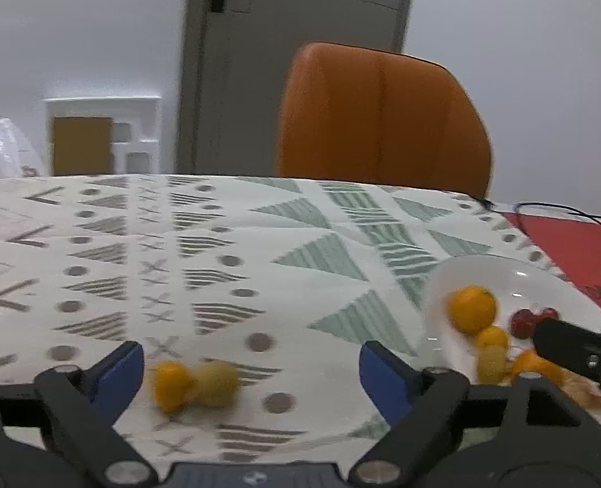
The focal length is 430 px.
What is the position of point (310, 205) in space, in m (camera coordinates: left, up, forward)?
(-0.011, 0.041, 0.458)

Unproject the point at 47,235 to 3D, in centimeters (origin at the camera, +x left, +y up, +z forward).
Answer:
(22.4, 0.8, 33.3)

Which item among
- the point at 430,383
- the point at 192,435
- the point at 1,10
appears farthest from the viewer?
the point at 1,10

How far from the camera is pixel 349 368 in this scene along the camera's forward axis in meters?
0.268

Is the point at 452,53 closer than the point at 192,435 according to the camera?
No

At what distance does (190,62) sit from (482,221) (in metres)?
1.330

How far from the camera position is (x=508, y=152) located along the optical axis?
114.1cm

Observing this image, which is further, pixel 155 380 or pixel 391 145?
pixel 391 145

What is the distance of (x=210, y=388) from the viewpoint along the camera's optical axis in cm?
21.9

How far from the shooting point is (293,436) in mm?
220

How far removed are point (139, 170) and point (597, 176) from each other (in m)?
1.561

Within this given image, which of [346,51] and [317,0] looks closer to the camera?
[346,51]

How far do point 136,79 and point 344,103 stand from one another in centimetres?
106.8

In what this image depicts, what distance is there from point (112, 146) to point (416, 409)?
166.7cm

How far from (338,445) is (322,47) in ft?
2.214

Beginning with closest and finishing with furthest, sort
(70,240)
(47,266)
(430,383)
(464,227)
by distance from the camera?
1. (430,383)
2. (47,266)
3. (70,240)
4. (464,227)

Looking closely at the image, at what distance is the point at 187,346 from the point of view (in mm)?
253

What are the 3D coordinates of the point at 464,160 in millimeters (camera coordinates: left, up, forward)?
(-338, 168, 816)

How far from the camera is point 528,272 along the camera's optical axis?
0.351 metres

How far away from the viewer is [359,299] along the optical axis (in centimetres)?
33.2

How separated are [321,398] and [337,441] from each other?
3.1cm

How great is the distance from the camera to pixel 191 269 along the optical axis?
0.327 metres

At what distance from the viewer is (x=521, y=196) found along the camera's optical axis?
1.103 m
